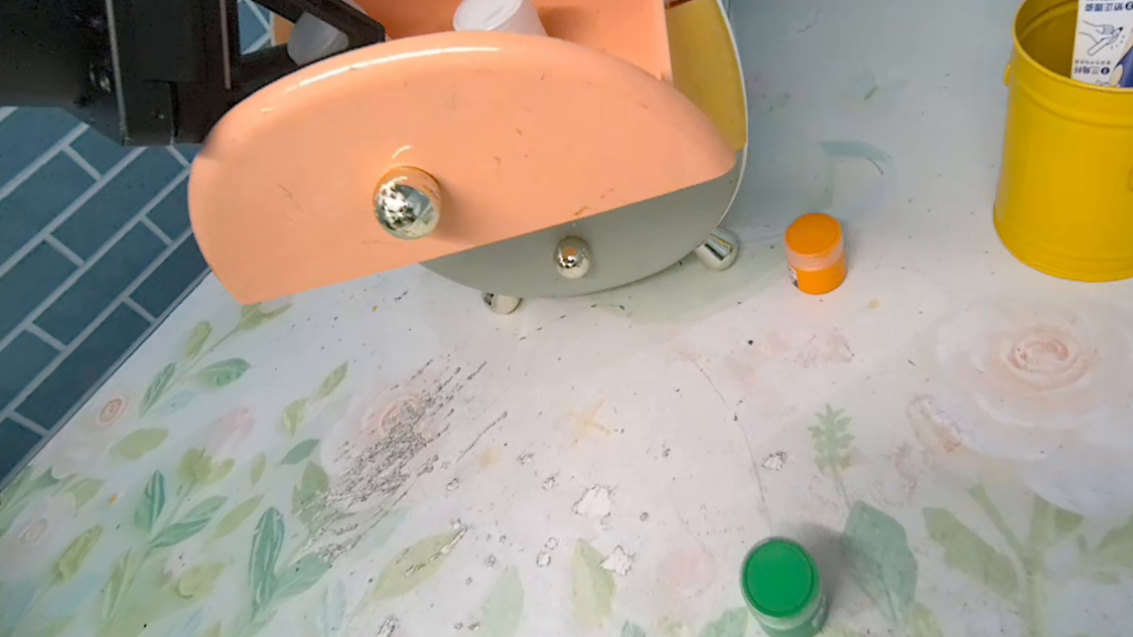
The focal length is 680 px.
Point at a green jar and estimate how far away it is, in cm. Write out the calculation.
Location: (783, 587)
Endpoints: (745, 603), (820, 578)
Size in the image = √((820 − 745)² + (603 − 578)²) = 79 px
True size ≈ 3.3 cm
Depth = focal length × true size ÷ size in the image = 680 × 3.3 ÷ 79 = 28.4 cm
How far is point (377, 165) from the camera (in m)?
0.23
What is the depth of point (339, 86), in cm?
21.2
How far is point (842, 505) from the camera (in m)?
0.33
